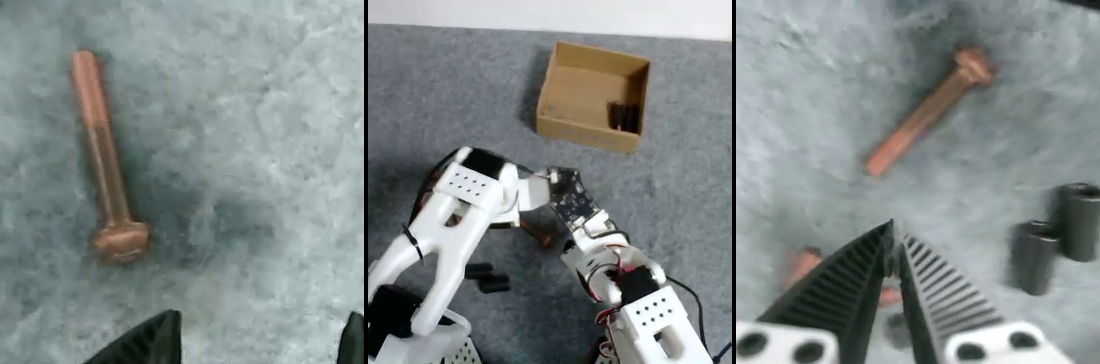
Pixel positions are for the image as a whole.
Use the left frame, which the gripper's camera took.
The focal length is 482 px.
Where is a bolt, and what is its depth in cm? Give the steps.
Location: (104, 155)
Edge pixels: (98, 60), (124, 262)
Apparent span = √((124 - 98)² + (262 - 60)²) = 204 px
Actual span ≈ 6.7 cm
Distance from the camera = focal length · actual span / apparent span = 482 · 6.7 / 204 = 15.8 cm
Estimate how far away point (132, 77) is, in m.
0.161
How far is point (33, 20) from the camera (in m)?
0.160
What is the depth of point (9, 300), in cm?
15.0
